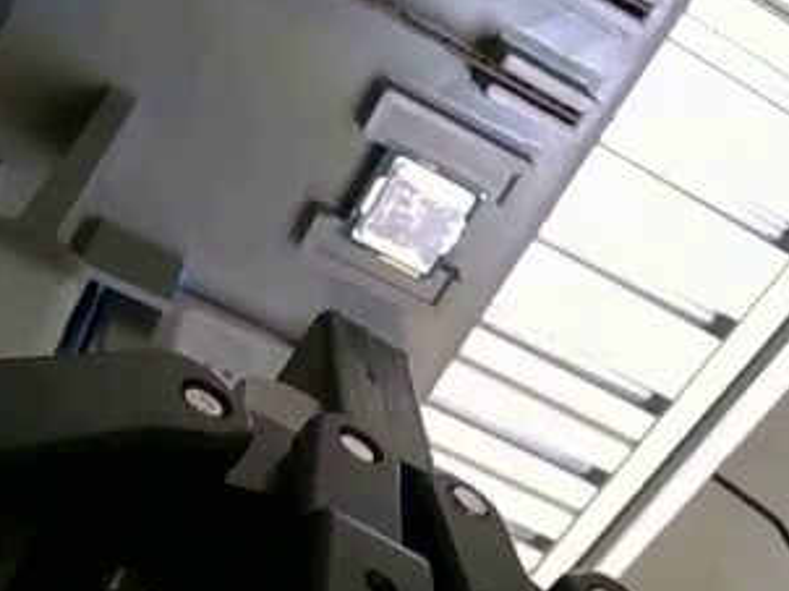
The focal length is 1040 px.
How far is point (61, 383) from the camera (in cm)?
10.0
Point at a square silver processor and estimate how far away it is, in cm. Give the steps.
Location: (408, 215)
Edges: (366, 189), (459, 241)
Span in the image = √((459 − 366)² + (241 − 189)²) = 107 px
True span ≈ 3.7 cm
Distance from the camera = focal length × true span / span in the image = 1040 × 3.7 / 107 = 36.0 cm
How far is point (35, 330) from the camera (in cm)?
23.2
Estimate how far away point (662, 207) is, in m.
0.364
